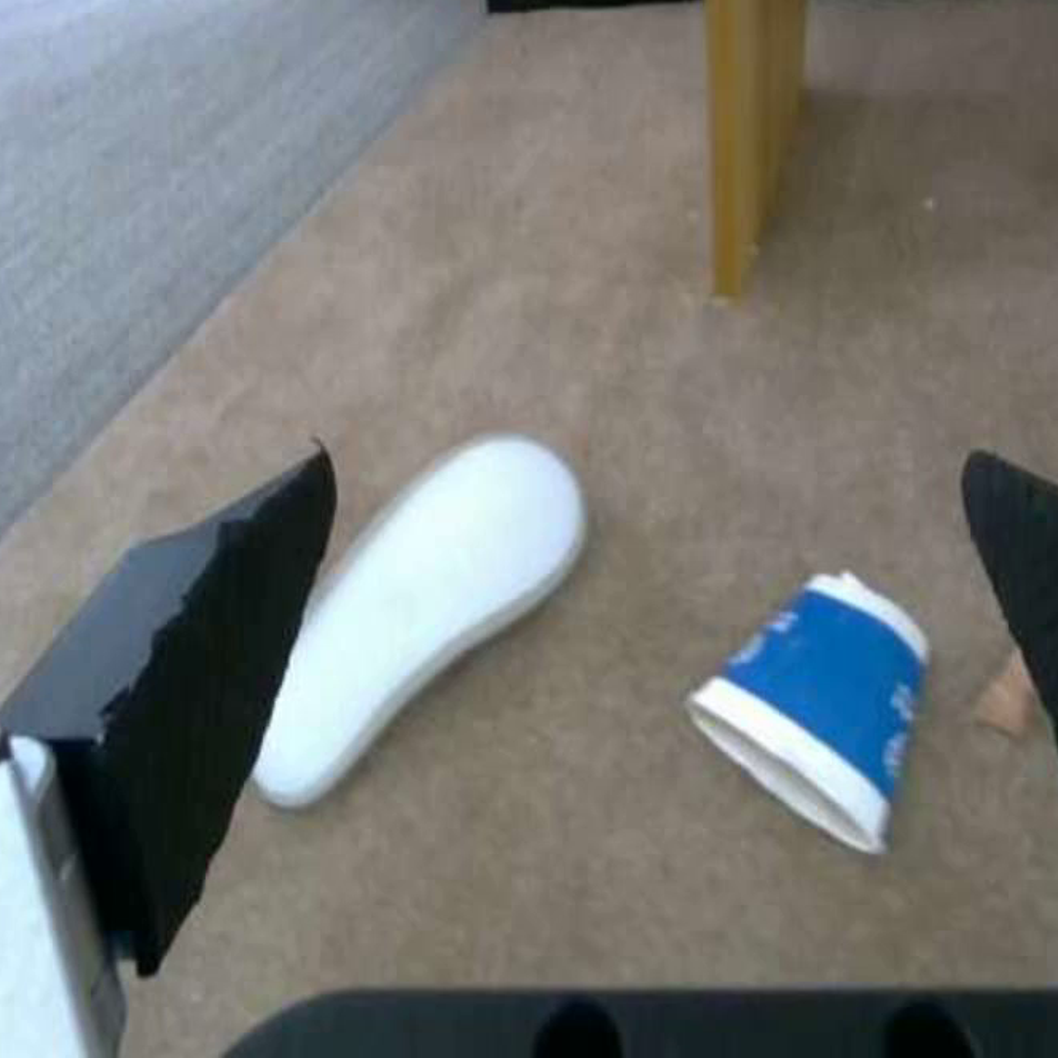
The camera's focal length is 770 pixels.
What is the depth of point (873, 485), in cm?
54.0
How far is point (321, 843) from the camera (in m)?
0.44
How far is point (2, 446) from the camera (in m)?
0.76
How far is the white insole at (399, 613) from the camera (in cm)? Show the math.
Real size ≈ 9.0 cm
Edge pixels: (347, 555), (446, 665)
Size in the image = √((446 − 347)² + (665 − 555)²) = 148 px
Depth = focal length × real size / size in the image = 770 × 9.0 / 148 = 46.8 cm
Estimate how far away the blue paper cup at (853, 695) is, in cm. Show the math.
Real size ≈ 11.7 cm
Edge pixels: (772, 791), (914, 623)
Size in the image = √((914 − 772)² + (791 − 623)²) = 220 px
Depth = focal length × real size / size in the image = 770 × 11.7 / 220 = 41.0 cm
